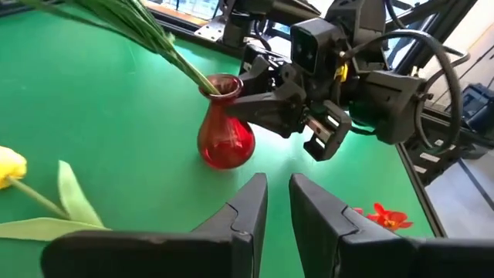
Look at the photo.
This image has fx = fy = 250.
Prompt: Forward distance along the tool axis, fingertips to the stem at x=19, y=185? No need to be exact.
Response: 10 cm.

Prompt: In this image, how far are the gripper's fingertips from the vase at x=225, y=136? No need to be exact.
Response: 16 cm.

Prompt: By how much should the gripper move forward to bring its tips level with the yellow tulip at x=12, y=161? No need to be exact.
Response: 10 cm.

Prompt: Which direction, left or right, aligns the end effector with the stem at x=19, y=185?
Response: Left.

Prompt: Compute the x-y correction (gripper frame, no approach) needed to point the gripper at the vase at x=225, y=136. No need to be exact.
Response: Left: 4 cm; down: 3 cm.

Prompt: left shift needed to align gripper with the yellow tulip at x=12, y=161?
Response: Yes.

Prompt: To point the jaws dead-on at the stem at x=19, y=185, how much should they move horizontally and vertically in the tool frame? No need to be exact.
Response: Left: 22 cm; down: 6 cm.

